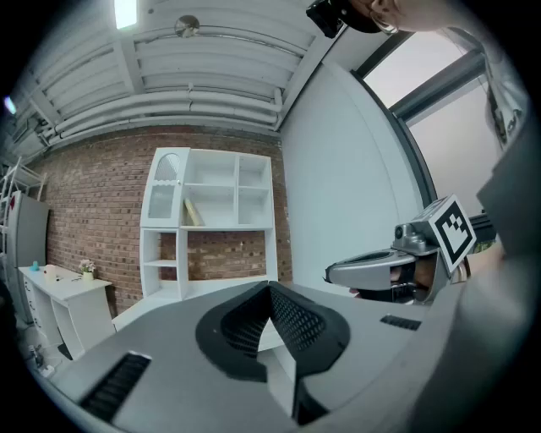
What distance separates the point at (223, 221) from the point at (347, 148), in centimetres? 114 cm
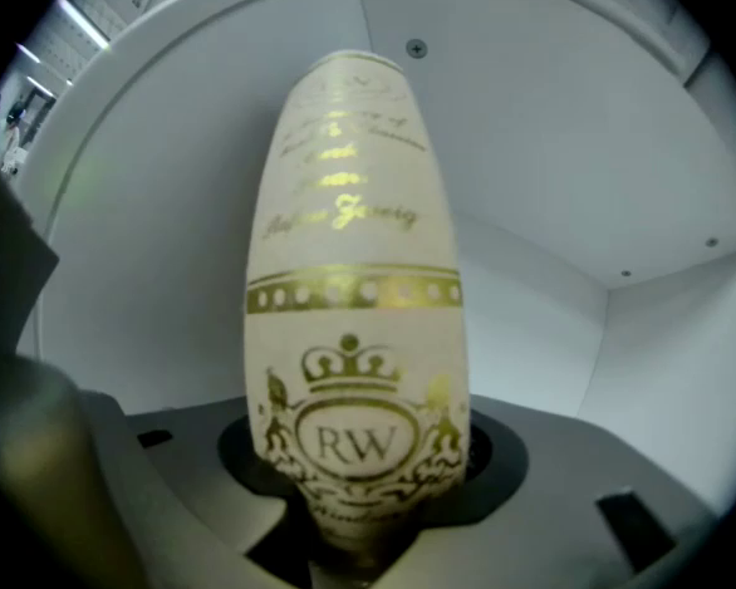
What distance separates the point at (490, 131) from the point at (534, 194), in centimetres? 9 cm
